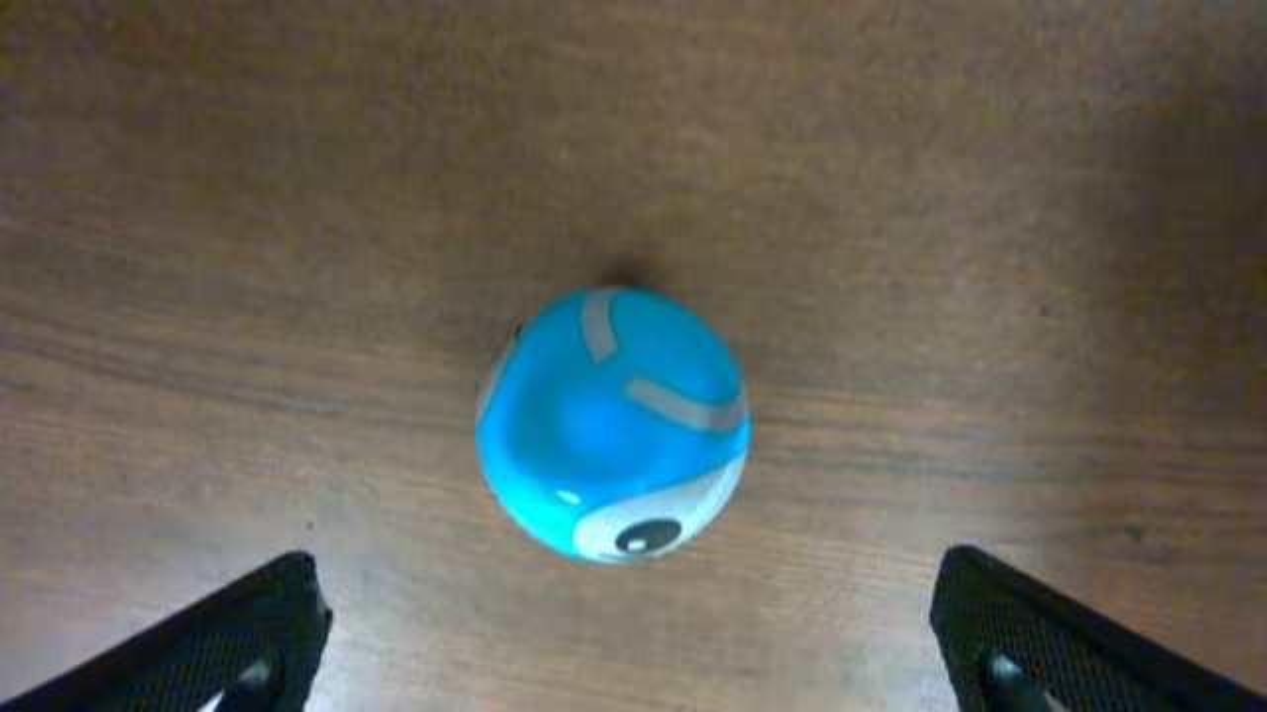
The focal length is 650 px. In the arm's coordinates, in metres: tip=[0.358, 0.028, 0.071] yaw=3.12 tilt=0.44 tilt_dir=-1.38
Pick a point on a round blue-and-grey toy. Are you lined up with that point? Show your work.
Round blue-and-grey toy: at (614, 422)
Spot straight below the gripper: (643, 529)
Offset right in the image ≈ -0.005 m
Offset up in the image ≈ 0.021 m
Image right, in the arm's axes = (cos(yaw), sin(yaw)) = (cos(3.12), sin(3.12)) = (-1.000, 0.022)
Image up, in the arm's axes = (-sin(yaw), cos(yaw)) = (-0.022, -1.000)
Move = offset right × image right + offset up × image up = -0.005 × (-1.000, 0.022) + 0.021 × (-0.022, -1.000) = (0.005, -0.021) m
Goal = tip + move = (0.358, 0.028) + (0.005, -0.021) = (0.363, 0.007) m
Length of the move = √(0.005² + (-0.021)²) = 0.022 m
Lined up (within 0.02 m)? 0.022 ≥ 0.02, so no
